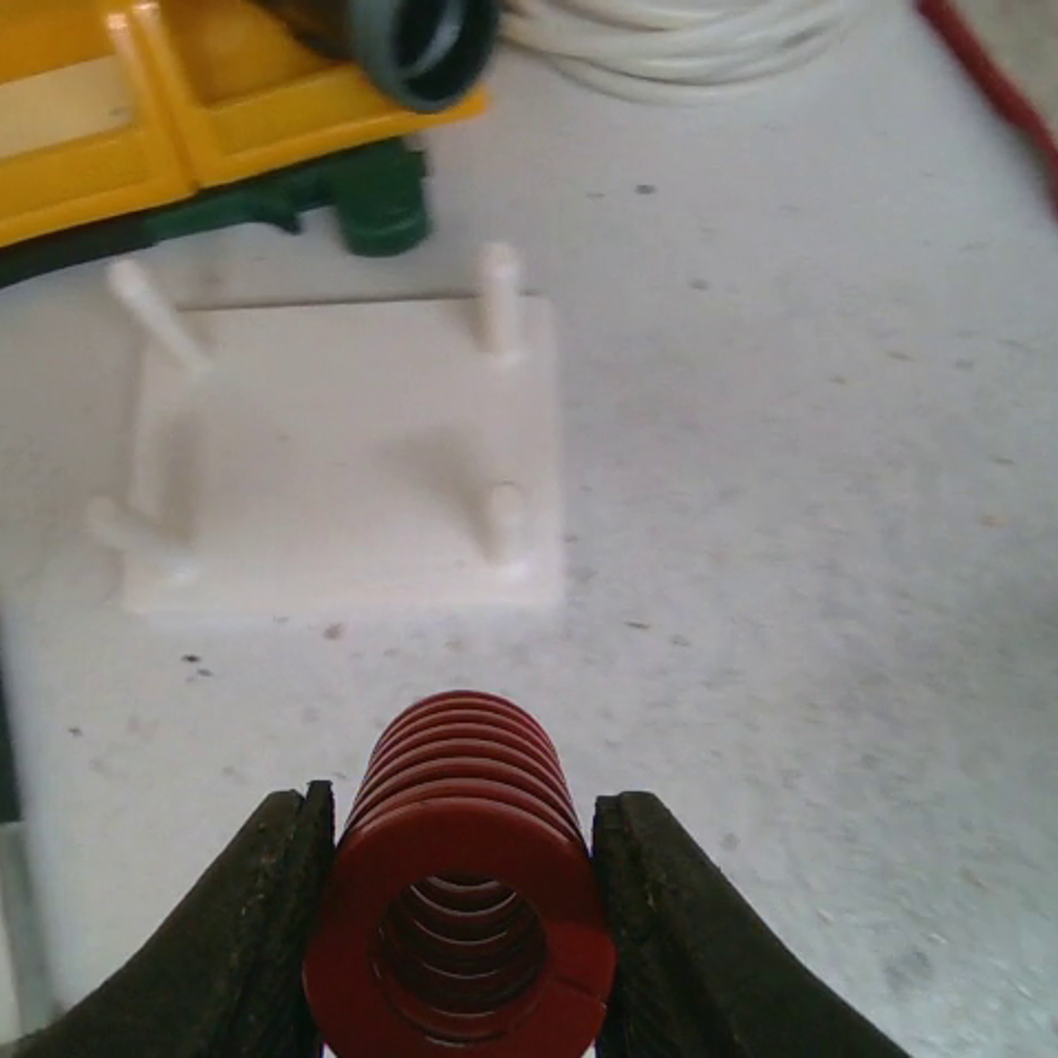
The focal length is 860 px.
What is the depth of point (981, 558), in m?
0.305
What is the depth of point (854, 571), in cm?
30.7
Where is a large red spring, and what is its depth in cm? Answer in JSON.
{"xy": [463, 935], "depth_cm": 9.1}
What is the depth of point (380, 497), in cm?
31.5
